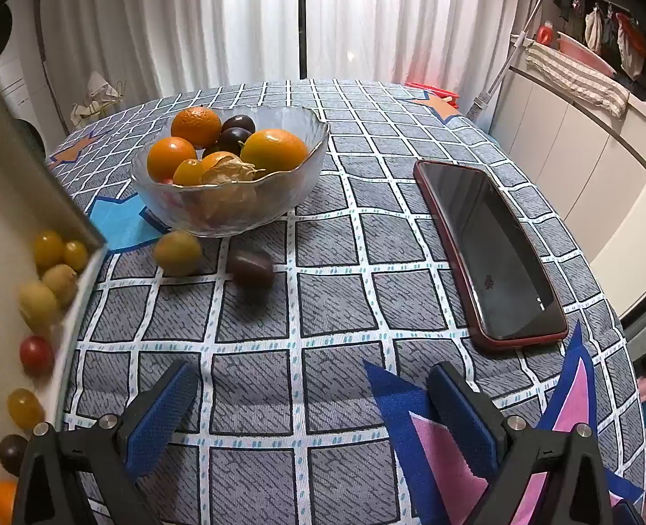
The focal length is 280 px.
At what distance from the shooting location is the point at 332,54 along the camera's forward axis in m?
1.109

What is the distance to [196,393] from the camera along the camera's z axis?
0.325 ft

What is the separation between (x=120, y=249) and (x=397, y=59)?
1569 mm

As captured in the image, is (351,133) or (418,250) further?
(351,133)

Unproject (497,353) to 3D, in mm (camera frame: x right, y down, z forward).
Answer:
(88, 44, 115)

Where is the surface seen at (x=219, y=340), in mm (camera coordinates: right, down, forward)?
(-47, 35, 116)

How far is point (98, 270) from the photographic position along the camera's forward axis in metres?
0.137

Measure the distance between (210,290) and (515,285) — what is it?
0.170 m

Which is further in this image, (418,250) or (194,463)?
(418,250)

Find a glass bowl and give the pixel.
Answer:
(304,173)

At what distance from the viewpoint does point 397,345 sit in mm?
117

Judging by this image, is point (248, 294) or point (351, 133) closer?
point (248, 294)

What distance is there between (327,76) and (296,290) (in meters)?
1.444

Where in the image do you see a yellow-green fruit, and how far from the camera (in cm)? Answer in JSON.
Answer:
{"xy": [178, 252], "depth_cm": 12.6}

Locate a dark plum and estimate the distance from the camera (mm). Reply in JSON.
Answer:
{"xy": [251, 269], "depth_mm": 126}

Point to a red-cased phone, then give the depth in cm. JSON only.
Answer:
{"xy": [489, 254], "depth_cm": 14.9}

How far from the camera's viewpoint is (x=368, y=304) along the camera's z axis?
13.2 centimetres

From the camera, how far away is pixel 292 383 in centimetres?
10.6

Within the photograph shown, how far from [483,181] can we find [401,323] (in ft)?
0.525

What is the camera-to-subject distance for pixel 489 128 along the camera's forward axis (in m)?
1.428

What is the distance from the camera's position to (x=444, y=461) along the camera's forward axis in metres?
0.084

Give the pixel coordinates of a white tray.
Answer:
(70, 317)
